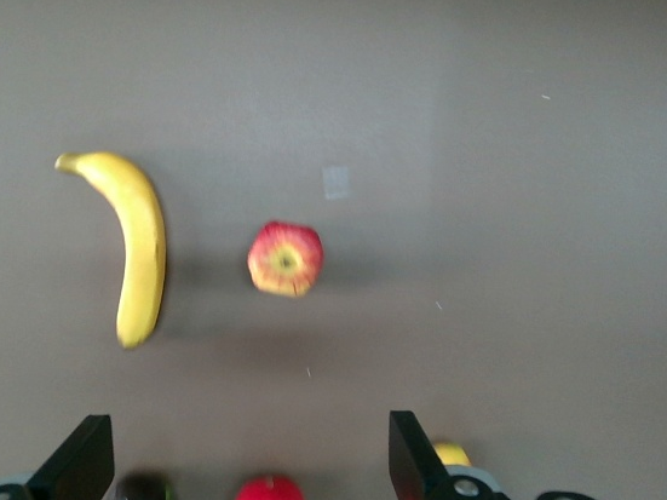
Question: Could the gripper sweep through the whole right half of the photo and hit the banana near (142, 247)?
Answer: no

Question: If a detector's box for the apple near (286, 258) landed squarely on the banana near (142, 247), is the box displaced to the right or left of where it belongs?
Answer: left

